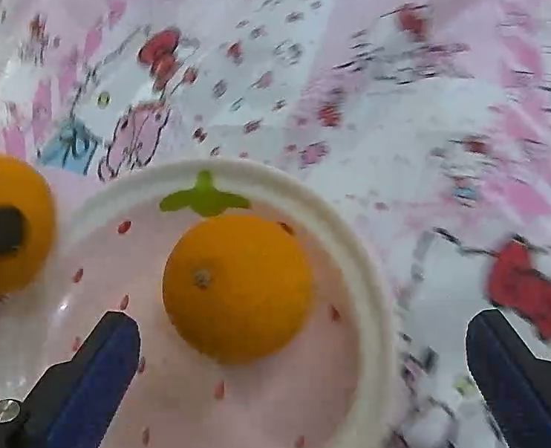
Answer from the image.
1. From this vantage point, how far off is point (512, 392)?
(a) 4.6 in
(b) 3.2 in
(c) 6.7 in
(b)
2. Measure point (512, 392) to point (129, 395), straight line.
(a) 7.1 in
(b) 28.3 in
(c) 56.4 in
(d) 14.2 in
(a)
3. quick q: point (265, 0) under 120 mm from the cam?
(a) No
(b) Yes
(a)
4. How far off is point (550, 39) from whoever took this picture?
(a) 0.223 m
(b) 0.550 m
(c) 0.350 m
(a)
